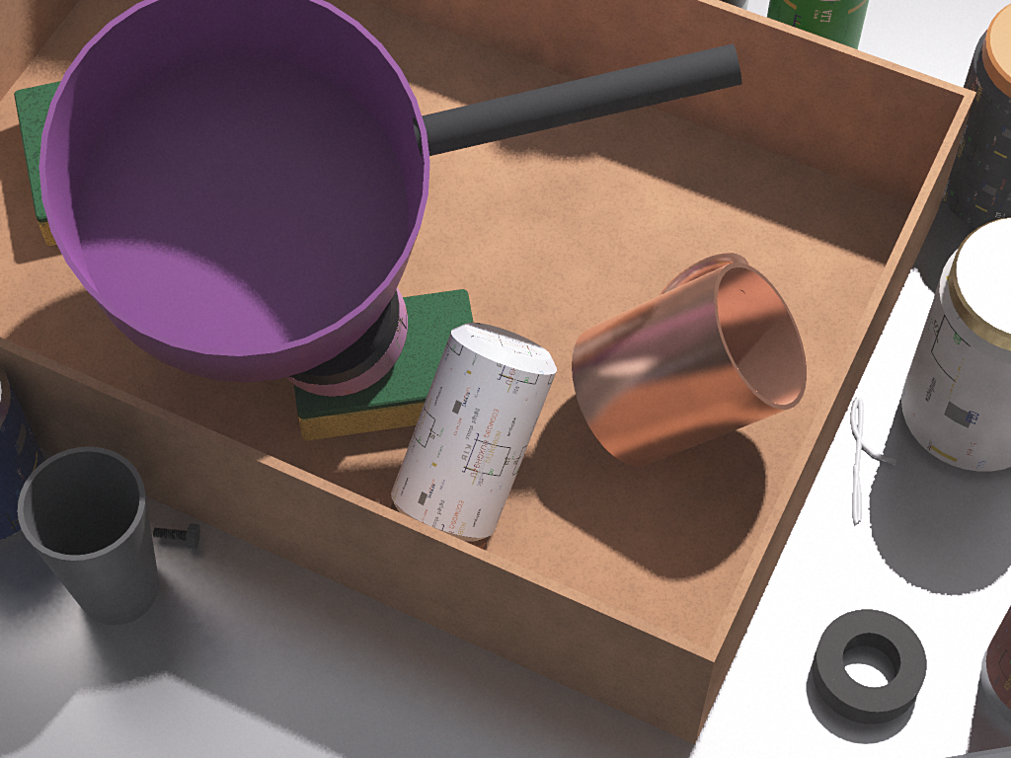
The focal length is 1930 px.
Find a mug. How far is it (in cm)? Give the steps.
Location: (684, 363)
Edge pixels: (578, 400), (792, 315)
Size in pixels = sqrt((792 - 578)**2 + (400 - 315)**2) = 230 px
Actual size ~ 13.4 cm
Depth = focal length * actual size / size in pixels = 1930 * 13.4 / 230 = 112.4 cm
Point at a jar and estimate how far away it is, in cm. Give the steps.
Location: (473, 431)
Edge pixels: (422, 411), (524, 451)
Size in pixels = sqrt((524 - 422)**2 + (451 - 411)**2) = 110 px
Actual size ~ 6.1 cm
Depth = focal length * actual size / size in pixels = 1930 * 6.1 / 110 = 107.0 cm
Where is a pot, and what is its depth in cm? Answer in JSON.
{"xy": [271, 173], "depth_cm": 110.8}
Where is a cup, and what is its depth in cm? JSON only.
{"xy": [89, 520], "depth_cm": 108.6}
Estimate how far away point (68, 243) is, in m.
1.02
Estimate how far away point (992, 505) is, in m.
1.14
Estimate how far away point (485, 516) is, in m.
1.07
